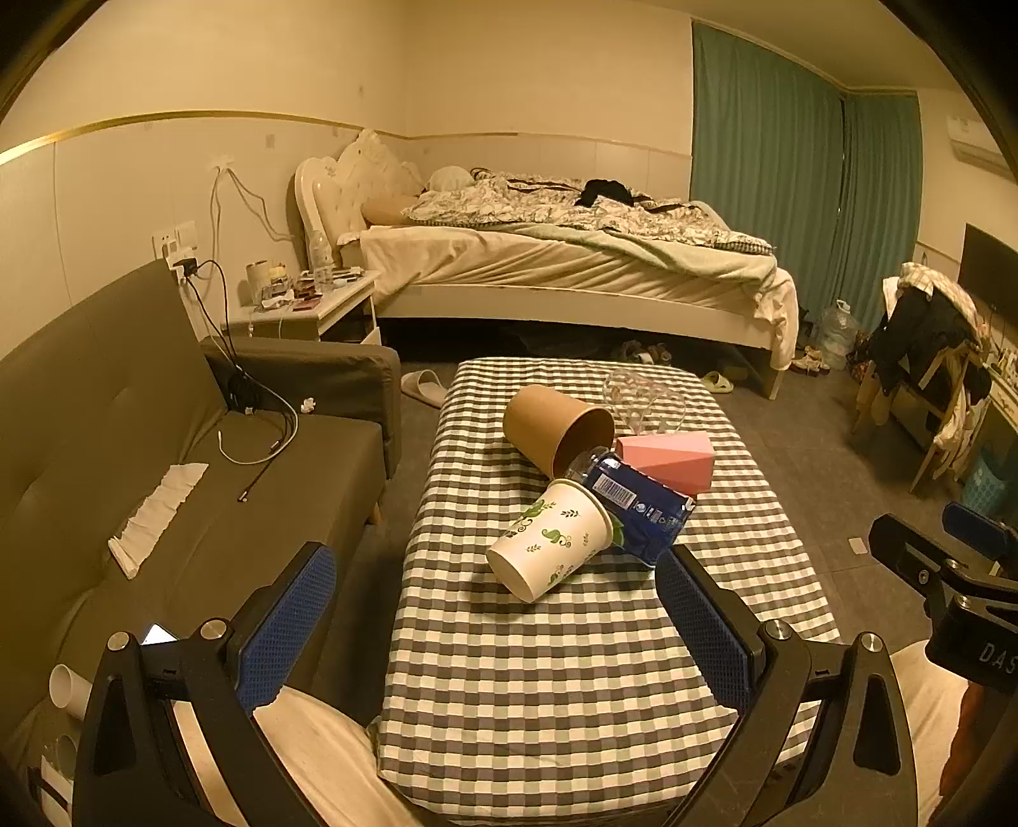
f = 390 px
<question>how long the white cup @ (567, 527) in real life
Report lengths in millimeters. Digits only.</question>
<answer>93</answer>
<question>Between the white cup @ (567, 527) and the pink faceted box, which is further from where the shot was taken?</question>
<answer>pink faceted box</answer>
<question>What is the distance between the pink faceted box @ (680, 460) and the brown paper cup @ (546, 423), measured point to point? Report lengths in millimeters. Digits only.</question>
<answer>136</answer>
